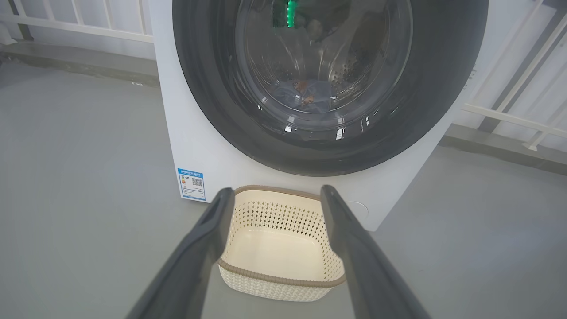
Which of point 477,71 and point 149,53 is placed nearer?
point 477,71

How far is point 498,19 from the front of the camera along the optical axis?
0.301 m

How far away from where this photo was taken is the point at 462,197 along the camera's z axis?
0.841 m

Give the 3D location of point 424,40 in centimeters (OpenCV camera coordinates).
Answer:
(21.0, -16.8, 31.2)

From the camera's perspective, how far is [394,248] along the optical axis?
1.945 feet

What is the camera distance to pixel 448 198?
32.32 inches

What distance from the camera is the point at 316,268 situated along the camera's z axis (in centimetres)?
51.8

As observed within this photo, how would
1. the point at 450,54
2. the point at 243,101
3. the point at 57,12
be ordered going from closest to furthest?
the point at 450,54 < the point at 243,101 < the point at 57,12

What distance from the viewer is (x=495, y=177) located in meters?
1.019

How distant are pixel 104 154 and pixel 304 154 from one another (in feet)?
2.197

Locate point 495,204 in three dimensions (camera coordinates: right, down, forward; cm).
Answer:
(87.1, 21.0, 84.0)

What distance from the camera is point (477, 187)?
92.5 centimetres

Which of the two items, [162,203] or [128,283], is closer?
[128,283]

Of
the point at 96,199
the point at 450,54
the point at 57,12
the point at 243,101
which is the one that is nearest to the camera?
the point at 450,54

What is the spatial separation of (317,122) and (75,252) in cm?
60.3

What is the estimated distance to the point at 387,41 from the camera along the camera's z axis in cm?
34.5

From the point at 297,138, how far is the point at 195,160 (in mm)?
254

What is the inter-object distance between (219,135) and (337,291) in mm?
436

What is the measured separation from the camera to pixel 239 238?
545 millimetres

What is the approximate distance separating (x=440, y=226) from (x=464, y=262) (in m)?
0.126

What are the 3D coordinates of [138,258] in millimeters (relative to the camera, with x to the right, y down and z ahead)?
(-324, 236, 464)

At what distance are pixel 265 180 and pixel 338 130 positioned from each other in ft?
0.704

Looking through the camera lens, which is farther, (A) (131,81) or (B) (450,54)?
(A) (131,81)
